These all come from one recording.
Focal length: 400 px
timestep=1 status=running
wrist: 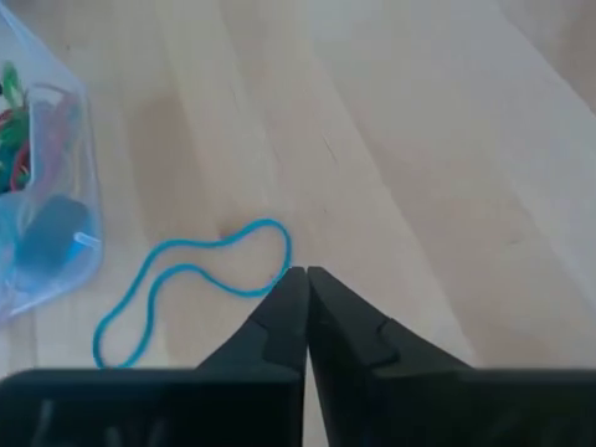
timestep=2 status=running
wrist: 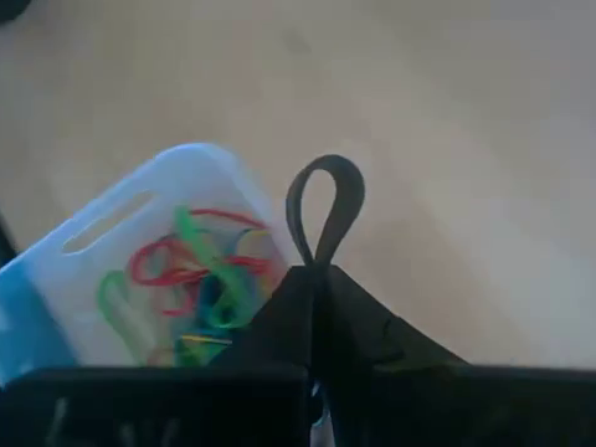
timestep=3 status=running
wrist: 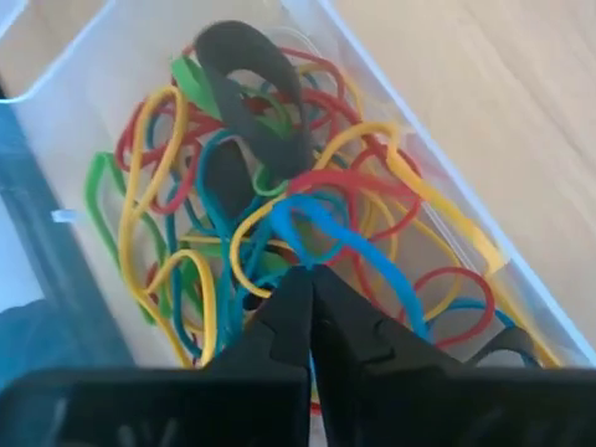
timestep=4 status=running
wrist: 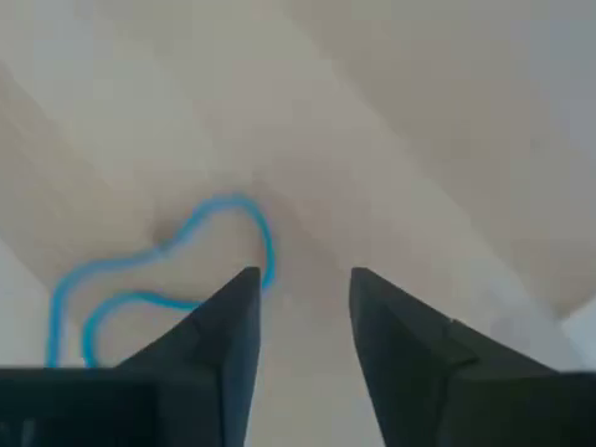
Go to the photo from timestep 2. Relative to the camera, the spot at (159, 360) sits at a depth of 235 millimeters.
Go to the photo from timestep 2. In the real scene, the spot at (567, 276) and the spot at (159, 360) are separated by 230 millimeters, point to point.
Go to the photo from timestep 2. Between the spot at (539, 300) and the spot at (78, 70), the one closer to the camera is the spot at (539, 300).
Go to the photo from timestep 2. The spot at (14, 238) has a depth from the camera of 255 millimeters.
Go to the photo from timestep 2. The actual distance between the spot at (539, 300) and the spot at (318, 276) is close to 174 millimeters.
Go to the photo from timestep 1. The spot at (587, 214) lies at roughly 173 millimeters from the camera.
